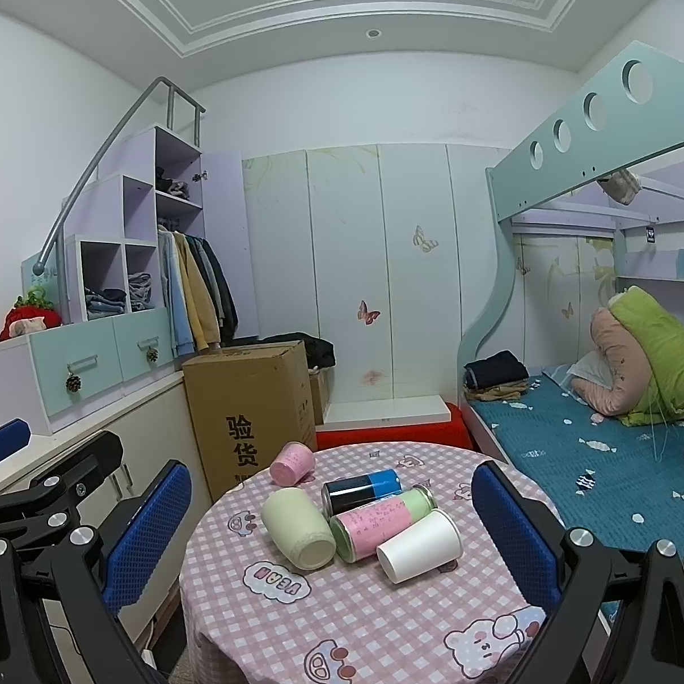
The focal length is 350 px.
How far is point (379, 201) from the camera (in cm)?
173.6
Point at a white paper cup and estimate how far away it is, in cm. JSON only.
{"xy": [432, 542], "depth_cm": 34.9}
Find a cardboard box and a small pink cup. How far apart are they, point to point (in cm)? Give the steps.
Cardboard box: pixel (319, 378), depth ≈ 170.3 cm
Small pink cup: pixel (294, 463), depth ≈ 60.7 cm
Difference across the image ≈ 11.0 cm
Depth difference = 170.3 - 60.7 = 109.6 cm
Straight-line distance = √(difference across the image² + depth difference²) = √(11.0² + 109.6²) = 110.2 cm
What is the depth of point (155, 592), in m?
0.921
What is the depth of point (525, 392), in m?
1.626
